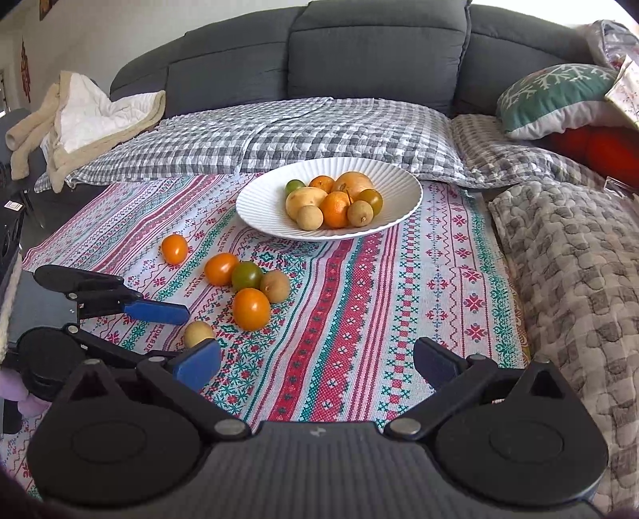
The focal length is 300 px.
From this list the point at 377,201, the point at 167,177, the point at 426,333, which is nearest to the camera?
the point at 426,333

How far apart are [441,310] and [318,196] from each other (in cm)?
17.7

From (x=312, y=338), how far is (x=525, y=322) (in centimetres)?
19.0

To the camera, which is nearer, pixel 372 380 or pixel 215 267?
pixel 372 380

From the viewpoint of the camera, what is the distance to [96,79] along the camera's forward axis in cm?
121.1

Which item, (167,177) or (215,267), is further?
(167,177)

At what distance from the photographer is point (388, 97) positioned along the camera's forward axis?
75.1 cm

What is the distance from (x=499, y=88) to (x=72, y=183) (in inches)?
54.19

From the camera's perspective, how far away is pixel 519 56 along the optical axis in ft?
1.76

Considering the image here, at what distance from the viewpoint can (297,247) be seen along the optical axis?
0.32 metres

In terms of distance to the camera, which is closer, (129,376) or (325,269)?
(129,376)

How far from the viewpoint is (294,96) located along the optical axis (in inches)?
34.95

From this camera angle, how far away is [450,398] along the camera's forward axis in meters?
0.07

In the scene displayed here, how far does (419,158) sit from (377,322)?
273 millimetres

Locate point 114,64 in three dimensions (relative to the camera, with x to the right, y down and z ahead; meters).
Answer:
(-1.233, -1.263, 1.153)

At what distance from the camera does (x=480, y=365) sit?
79 millimetres

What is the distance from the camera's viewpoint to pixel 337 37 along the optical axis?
0.73m

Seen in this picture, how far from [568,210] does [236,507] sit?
34.2cm

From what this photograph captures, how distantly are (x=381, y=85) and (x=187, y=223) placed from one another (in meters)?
0.71

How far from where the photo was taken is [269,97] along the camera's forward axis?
0.91 meters

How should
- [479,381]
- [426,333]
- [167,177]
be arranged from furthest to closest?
[167,177], [426,333], [479,381]

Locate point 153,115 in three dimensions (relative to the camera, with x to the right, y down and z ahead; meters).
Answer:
(-0.702, -0.668, 1.009)

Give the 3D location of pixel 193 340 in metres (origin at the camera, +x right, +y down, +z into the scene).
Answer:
(-0.093, 0.052, 0.207)
